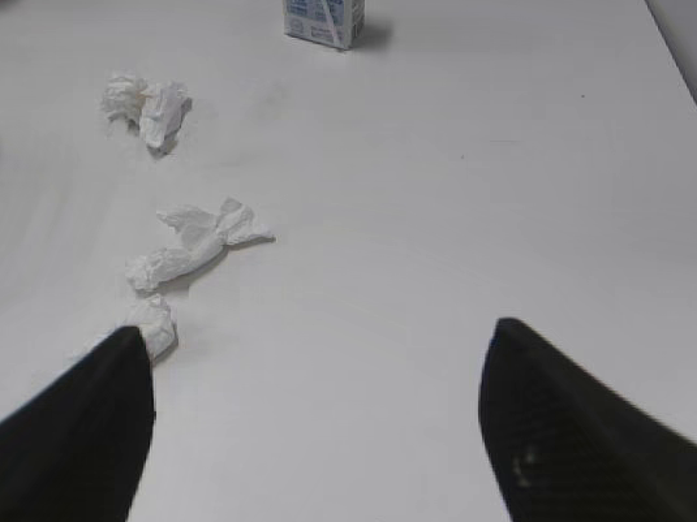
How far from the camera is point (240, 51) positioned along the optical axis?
554mm

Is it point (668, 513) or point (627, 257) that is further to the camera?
point (627, 257)

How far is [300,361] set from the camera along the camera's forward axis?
14.74 inches

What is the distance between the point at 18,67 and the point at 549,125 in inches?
17.43

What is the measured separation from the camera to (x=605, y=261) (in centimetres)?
42.3

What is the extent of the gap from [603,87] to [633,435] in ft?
1.660

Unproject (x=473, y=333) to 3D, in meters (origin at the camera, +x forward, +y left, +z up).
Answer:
(0.388, -0.075, -0.044)

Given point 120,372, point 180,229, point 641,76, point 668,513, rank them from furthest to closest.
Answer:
point 641,76 → point 180,229 → point 120,372 → point 668,513

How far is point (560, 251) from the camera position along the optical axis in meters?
0.427

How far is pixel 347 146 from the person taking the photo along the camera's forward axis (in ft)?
1.588

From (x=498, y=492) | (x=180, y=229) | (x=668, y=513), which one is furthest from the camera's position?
(x=180, y=229)

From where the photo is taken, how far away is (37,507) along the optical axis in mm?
75

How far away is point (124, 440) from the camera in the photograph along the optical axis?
105 millimetres

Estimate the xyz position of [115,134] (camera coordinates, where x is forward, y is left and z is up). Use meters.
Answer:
(0.488, 0.181, 0.098)

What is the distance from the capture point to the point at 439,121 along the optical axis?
503 mm

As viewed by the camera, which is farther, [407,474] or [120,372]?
[407,474]

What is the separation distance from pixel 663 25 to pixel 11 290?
1.942ft

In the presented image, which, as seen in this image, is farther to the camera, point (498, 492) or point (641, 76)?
point (641, 76)

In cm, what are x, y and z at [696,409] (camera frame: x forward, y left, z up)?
(36.3, -19.0, -8.1)

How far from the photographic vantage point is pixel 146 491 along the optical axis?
1.079 ft

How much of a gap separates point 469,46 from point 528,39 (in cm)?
5.3

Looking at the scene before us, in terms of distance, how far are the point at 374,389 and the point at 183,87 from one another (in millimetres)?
287

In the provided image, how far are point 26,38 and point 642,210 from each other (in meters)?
0.529
